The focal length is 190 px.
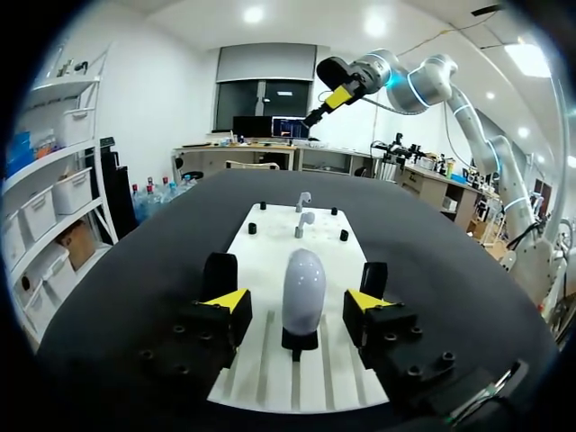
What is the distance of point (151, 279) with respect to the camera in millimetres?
149

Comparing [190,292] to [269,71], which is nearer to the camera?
[190,292]

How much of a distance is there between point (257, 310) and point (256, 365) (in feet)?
0.159

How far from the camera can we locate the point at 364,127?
2444mm

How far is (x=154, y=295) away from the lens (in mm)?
132

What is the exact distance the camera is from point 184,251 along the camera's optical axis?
20.0 cm

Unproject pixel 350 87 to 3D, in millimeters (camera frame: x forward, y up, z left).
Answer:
(245, 215, -87)

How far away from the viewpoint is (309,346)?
9.0 centimetres

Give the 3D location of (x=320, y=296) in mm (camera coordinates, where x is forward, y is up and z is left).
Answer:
(96, -42, -13)

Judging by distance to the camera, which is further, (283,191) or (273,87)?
(273,87)

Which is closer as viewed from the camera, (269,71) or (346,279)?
(346,279)

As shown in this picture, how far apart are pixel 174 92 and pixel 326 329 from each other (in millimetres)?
2883

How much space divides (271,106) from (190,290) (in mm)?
2973

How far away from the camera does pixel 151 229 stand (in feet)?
0.758

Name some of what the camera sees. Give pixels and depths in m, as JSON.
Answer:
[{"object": "earbud case", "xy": [303, 281], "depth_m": 0.094}, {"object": "white board", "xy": [270, 233], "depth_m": 0.248}]

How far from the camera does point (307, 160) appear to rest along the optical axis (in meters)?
2.611

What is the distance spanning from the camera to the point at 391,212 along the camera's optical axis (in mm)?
375

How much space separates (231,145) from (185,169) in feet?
3.867
